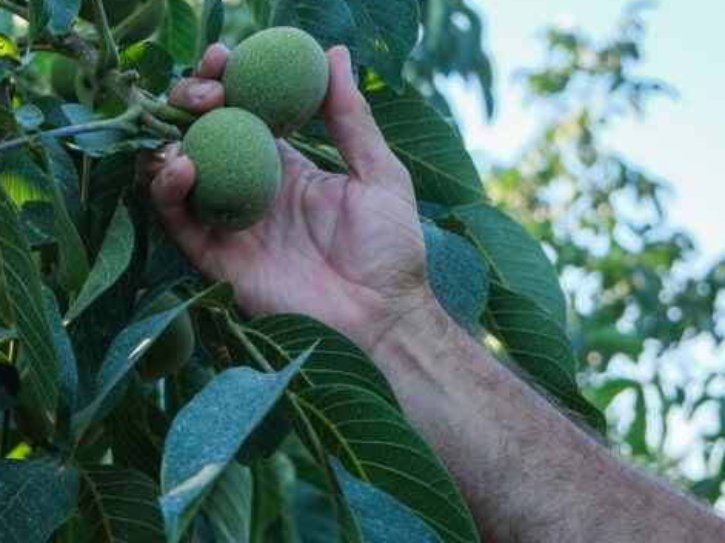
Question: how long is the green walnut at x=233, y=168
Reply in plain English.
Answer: Around 0.053 m long.

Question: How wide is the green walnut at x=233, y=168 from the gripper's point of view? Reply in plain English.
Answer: I'd estimate 0.036 m.

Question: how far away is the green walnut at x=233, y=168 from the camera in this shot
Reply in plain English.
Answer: Depth: 0.778 m.

